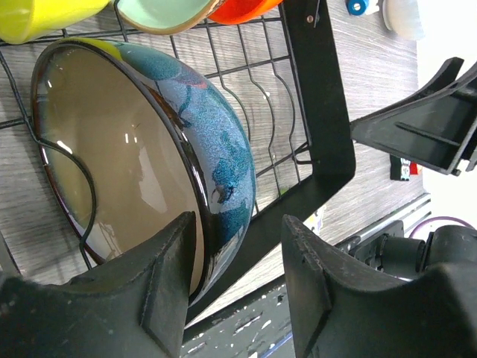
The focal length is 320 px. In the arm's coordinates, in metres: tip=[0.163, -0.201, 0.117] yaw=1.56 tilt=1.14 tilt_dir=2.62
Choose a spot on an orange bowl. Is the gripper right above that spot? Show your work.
Orange bowl: pixel (230, 16)
Where the gripper would land: (128, 211)
Offset right in the image: about 0.052 m
Offset up in the image: about 0.142 m
Image right, in the arm's axes = (cos(yaw), sin(yaw)) = (cos(1.56), sin(1.56)) = (0.011, 1.000)
Image up, in the arm's axes = (-sin(yaw), cos(yaw)) = (-1.000, 0.011)
Move = offset right * image right + offset up * image up = 0.052 * (0.011, 1.000) + 0.142 * (-1.000, 0.011) = (-0.141, 0.054) m
New position = tip + move = (0.163, -0.201) + (-0.141, 0.054) = (0.022, -0.147) m
Length of the move = sqrt((-0.141)^2 + 0.054^2) = 0.151 m
Lined up (within 0.02 m)? 0.151 >= 0.02, so no
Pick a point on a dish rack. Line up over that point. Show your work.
Dish rack: pixel (294, 121)
Where the gripper would land: (128, 211)
Offset right in the image: about 0.169 m
Offset up in the image: about 0.088 m
Image right, in the arm's axes = (cos(yaw), sin(yaw)) = (cos(1.56), sin(1.56)) = (0.011, 1.000)
Image up, in the arm's axes = (-sin(yaw), cos(yaw)) = (-1.000, 0.011)
Move = offset right * image right + offset up * image up = 0.169 * (0.011, 1.000) + 0.088 * (-1.000, 0.011) = (-0.086, 0.170) m
New position = tip + move = (0.163, -0.201) + (-0.086, 0.170) = (0.077, -0.031) m
Length of the move = sqrt((-0.086)^2 + 0.170^2) = 0.191 m
Already lined up (within 0.02 m)? 0.191 >= 0.02, so no
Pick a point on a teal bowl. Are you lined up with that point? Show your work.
Teal bowl: pixel (130, 110)
Where the gripper would land: (128, 211)
Offset right in the image: about -0.030 m
Offset up in the image: about 0.055 m
Image right, in the arm's axes = (cos(yaw), sin(yaw)) = (cos(1.56), sin(1.56)) = (0.011, 1.000)
Image up, in the arm's axes = (-sin(yaw), cos(yaw)) = (-1.000, 0.011)
Move = offset right * image right + offset up * image up = -0.030 * (0.011, 1.000) + 0.055 * (-1.000, 0.011) = (-0.055, -0.029) m
New position = tip + move = (0.163, -0.201) + (-0.055, -0.029) = (0.108, -0.230) m
Length of the move = sqrt((-0.055)^2 + (-0.029)^2) = 0.062 m
Lined up (within 0.02 m)? 0.062 >= 0.02, so no
